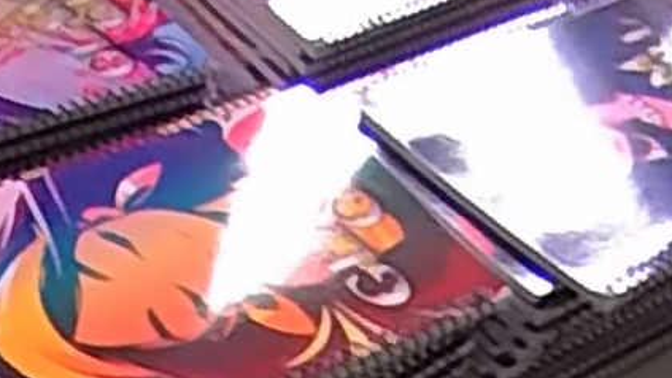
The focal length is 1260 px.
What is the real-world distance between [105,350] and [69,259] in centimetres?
5.1

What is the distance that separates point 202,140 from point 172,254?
7.1cm

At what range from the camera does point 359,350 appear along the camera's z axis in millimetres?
480

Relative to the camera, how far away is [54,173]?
1.758 feet

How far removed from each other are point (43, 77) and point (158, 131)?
0.063 m

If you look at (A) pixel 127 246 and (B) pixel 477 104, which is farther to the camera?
(B) pixel 477 104

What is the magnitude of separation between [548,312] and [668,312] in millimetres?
108

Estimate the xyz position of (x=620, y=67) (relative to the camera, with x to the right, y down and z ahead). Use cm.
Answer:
(14.1, -6.1, 65.0)

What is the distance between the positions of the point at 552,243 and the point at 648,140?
74mm

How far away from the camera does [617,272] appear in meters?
0.528

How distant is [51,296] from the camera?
19.04 inches

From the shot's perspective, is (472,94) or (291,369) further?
(472,94)

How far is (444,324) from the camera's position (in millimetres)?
504

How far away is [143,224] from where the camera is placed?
514mm

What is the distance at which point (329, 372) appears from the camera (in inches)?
18.60

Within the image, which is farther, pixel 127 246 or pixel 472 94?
pixel 472 94

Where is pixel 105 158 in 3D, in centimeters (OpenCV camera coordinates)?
(-10.1, -1.3, 54.7)

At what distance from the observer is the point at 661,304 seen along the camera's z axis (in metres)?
0.603

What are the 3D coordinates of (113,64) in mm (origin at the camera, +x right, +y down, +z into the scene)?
(-104, -58, 586)

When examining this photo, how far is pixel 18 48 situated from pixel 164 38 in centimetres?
7.1

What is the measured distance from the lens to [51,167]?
1.764 ft
